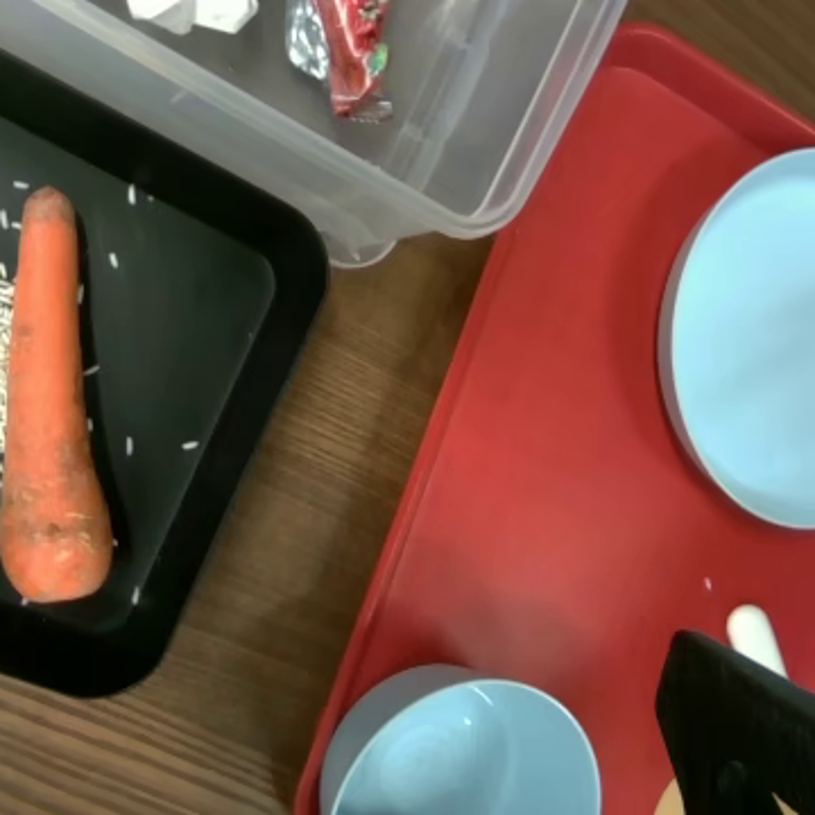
Where should a robot be, right or left of the carrot located at <53, 539>, to pull it away from the side edge of the picture it's nearest?
Right.
Does moving the carrot located at <53, 539> to the image centre require increasing its x-coordinate?
Yes.
Which way should the camera pan to bring the pale blue plate located at <809, 315> to the centre of the view, right or left?
Right.
If air were blown at the pale blue plate located at <809, 315> from the outside inward toward the photo's middle, which way would the pale blue plate located at <809, 315> be pushed, left or right?
Left.
